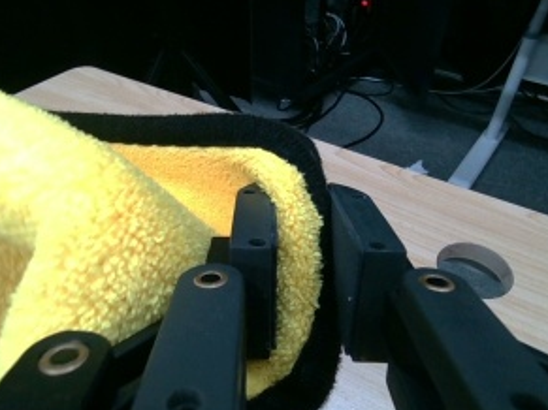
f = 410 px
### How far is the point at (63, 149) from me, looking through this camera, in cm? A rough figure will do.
9 centimeters

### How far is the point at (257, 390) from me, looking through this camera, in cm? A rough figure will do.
8 centimeters

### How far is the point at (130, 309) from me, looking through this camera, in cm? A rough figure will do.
8 centimeters

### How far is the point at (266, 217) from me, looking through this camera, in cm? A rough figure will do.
9 centimeters

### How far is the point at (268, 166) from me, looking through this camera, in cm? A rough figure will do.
10 centimeters

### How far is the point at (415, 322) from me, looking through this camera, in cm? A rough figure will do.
6 centimeters

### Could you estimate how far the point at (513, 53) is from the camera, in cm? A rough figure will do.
153 centimeters

